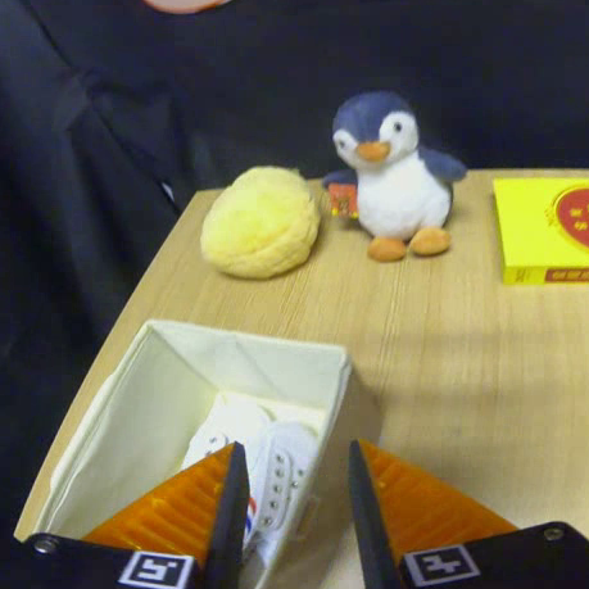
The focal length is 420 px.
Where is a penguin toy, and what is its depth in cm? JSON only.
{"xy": [392, 175], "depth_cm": 46.0}
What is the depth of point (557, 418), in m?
0.313
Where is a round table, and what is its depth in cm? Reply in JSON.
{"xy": [585, 402], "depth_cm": 31.1}
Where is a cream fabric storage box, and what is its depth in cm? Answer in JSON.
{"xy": [175, 365], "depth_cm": 38.3}
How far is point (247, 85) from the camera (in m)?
0.721
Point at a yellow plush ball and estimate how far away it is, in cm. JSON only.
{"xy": [261, 221], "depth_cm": 49.7}
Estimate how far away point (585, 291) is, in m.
0.389
